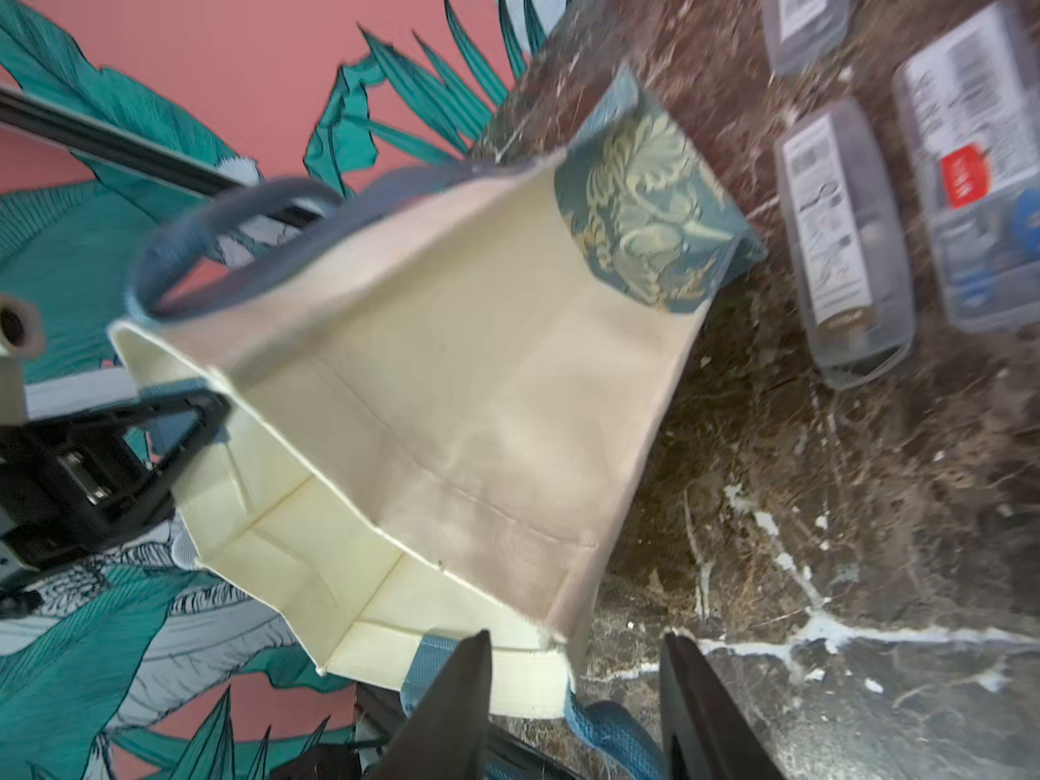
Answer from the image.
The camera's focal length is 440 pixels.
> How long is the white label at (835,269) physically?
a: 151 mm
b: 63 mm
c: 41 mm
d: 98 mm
d
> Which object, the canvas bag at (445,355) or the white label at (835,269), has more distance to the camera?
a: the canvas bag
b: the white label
b
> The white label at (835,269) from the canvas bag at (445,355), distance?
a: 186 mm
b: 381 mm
a
